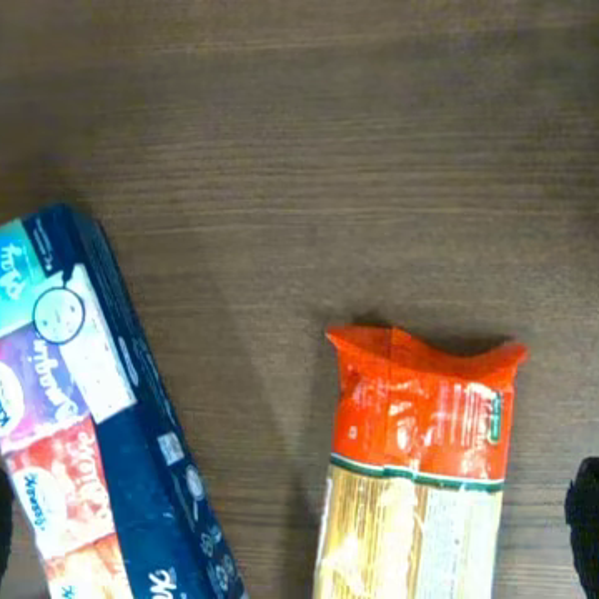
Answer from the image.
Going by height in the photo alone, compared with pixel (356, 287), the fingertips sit lower.
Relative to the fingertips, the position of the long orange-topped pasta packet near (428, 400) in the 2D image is higher.
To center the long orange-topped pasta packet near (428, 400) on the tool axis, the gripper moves 5.7 cm to the right and 7.9 cm down.
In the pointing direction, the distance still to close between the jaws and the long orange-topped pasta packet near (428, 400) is 13.3 cm.
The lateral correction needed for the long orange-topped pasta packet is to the right.
